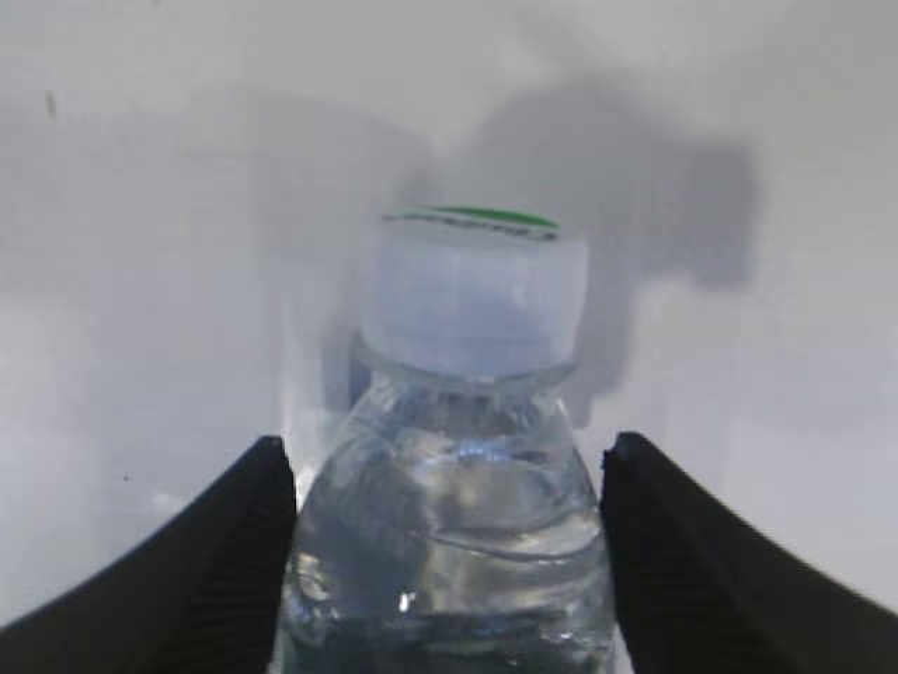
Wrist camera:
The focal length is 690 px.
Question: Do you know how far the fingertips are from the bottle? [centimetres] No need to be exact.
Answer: 3 centimetres

